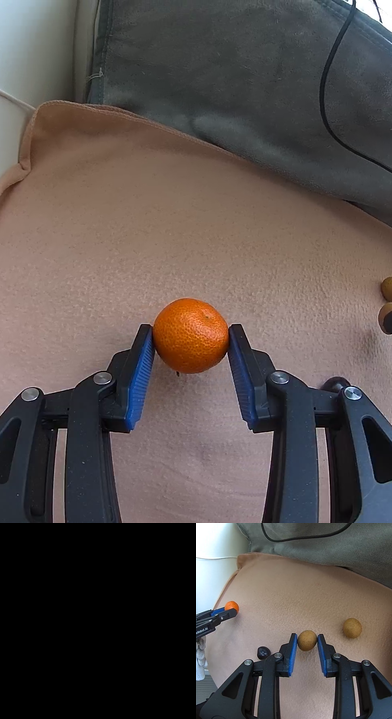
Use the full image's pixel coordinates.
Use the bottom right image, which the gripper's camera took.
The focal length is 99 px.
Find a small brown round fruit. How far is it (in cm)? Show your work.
Location: (307, 640)
Edges: (307, 629), (307, 651)
Apparent size = 651 - 629 = 22 px
Physical size ≈ 2.6 cm
Distance from the camera = focal length * physical size / apparent size = 99 * 2.6 / 22 = 11.7 cm
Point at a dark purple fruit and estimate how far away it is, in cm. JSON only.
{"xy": [264, 653], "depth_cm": 13.9}
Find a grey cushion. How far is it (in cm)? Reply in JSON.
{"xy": [353, 542], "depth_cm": 9.8}
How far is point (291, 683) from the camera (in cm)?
12.5
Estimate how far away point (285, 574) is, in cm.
20.6
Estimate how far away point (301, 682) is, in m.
0.124
